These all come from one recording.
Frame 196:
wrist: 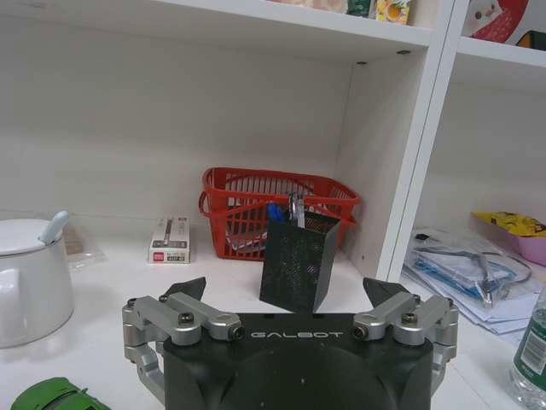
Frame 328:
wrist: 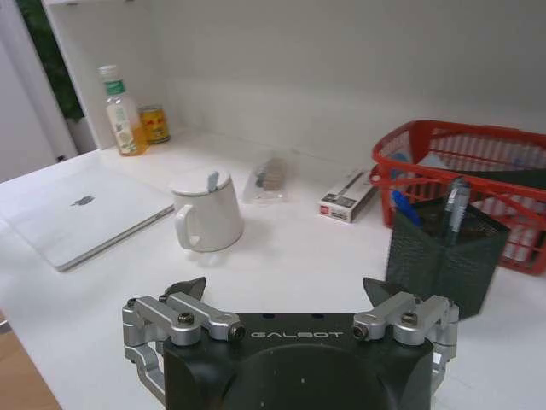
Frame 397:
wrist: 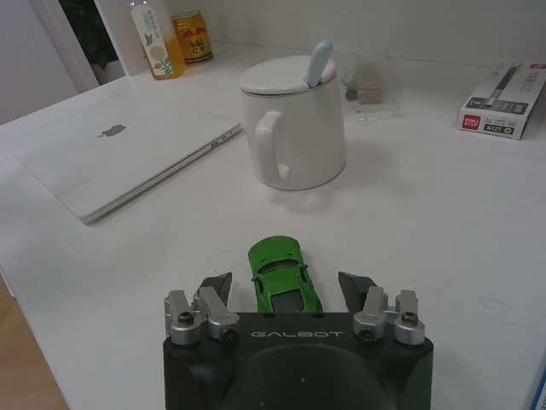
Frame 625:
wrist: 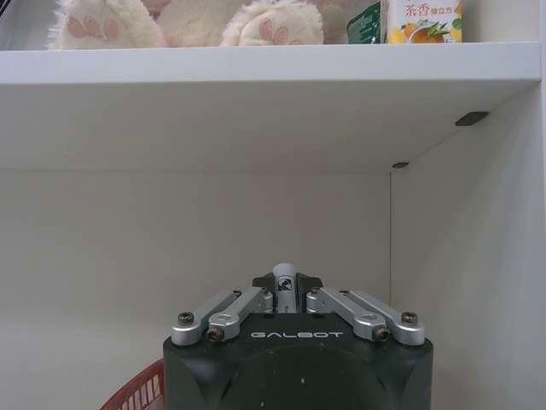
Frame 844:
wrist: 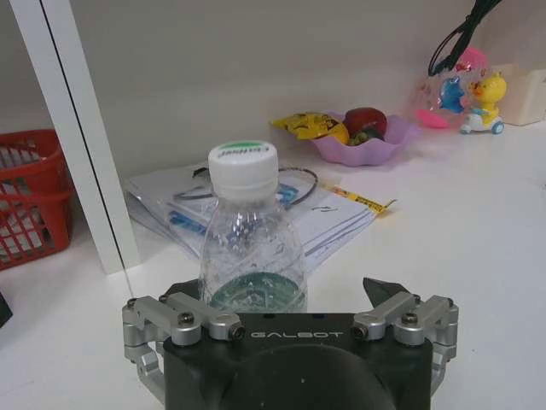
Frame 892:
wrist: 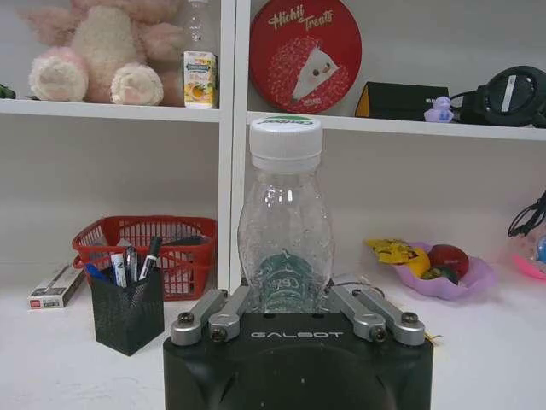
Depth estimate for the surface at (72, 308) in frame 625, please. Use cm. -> Its depth is about 37.4 centimetres.
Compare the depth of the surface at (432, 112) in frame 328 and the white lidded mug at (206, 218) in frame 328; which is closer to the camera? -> It's the white lidded mug at (206, 218) in frame 328.
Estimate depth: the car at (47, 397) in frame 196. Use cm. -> It's roughly 23.8 centimetres from the lens.
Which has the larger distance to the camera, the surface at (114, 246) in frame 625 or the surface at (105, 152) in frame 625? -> The surface at (114, 246) in frame 625 is the more distant one.
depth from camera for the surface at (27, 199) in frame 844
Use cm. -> Roughly 33.7 centimetres from the viewpoint.
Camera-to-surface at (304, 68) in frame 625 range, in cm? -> Depth: 15.0 centimetres.
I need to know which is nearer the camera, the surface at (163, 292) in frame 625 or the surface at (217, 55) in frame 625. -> The surface at (217, 55) in frame 625 is closer to the camera.
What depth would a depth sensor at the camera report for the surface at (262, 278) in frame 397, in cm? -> That's 21.2 centimetres.
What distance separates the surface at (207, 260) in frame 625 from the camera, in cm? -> The depth is 36.6 centimetres.
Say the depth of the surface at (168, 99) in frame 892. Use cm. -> It's 57.9 centimetres away.
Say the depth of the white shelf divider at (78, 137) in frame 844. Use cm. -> Roughly 29.0 centimetres from the viewpoint.
